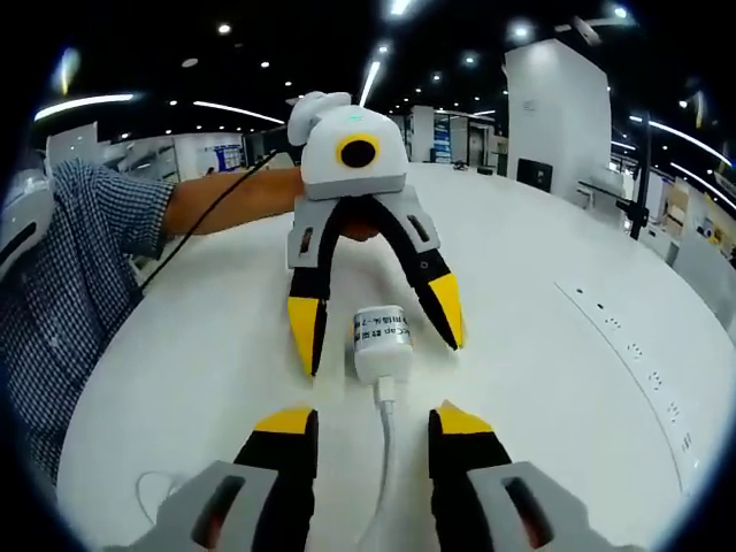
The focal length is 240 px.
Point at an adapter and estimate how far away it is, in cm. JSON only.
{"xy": [382, 332], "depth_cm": 14.0}
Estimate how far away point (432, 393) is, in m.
0.142
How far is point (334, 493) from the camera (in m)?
0.091
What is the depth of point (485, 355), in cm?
16.4
